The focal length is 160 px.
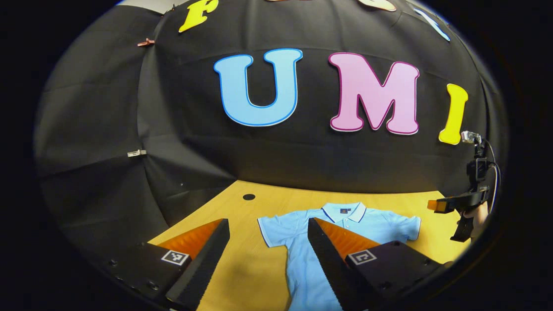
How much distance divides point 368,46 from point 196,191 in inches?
40.07

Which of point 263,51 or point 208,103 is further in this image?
point 208,103

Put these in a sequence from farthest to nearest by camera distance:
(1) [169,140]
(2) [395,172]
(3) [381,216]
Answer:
(1) [169,140], (2) [395,172], (3) [381,216]

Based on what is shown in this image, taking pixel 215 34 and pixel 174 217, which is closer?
pixel 215 34

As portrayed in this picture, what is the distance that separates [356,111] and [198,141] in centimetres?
64.4

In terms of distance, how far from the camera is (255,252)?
13.08 inches

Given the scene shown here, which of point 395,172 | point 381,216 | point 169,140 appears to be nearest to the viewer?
point 381,216

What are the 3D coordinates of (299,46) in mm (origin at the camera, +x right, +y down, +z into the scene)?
(84, -412, 409)

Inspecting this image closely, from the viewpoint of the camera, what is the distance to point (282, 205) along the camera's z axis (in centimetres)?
56.4

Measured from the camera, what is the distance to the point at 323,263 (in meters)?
0.092

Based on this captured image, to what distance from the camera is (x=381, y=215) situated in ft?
1.411

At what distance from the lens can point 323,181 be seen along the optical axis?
2.023ft

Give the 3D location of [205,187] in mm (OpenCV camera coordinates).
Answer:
(-356, 188, 728)

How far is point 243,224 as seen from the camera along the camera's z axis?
446 millimetres

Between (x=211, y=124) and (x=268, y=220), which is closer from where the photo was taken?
(x=268, y=220)

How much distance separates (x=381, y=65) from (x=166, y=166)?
101.9 cm

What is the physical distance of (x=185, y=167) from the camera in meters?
0.670

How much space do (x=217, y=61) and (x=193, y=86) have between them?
161mm

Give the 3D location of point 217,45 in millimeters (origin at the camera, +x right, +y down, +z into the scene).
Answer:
(-231, -500, 460)

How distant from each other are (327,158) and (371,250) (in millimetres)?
506

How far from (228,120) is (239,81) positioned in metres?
0.173

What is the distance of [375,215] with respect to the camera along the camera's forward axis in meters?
0.443

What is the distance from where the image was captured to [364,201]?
1.770 feet
